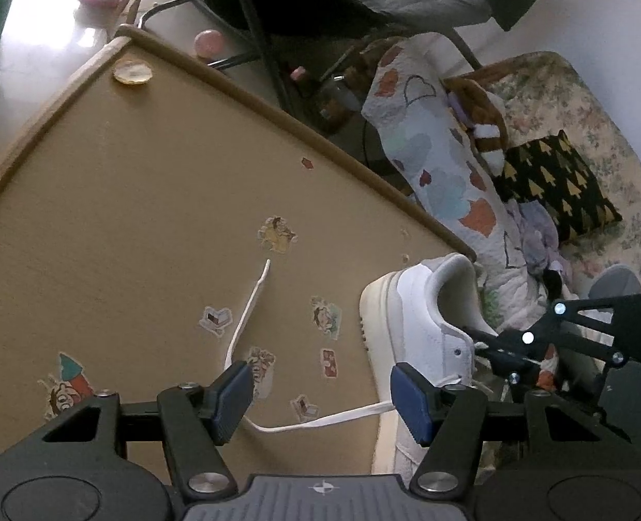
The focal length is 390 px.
Which object, the point at (140, 281) or the point at (361, 306), has more distance to the camera?
[1] the point at (361, 306)
[2] the point at (140, 281)
[1] the point at (361, 306)
whats closer to the camera the point at (72, 313) or the point at (357, 51)
[1] the point at (72, 313)
[2] the point at (357, 51)
[1] the point at (72, 313)
What depth does the camera see the point at (264, 88) at?
[1] 1207 millimetres
[2] 643 millimetres
[1] 1207 millimetres
Would you say the point at (553, 70) sits under 500 millimetres away from the camera?
[1] Yes
[2] No
[2] No
Tell me the distance from the camera to the point at (577, 3).
[1] 596 millimetres
[2] 2410 millimetres
[3] 1198 millimetres
[4] 4848 millimetres
[3] 1198 millimetres
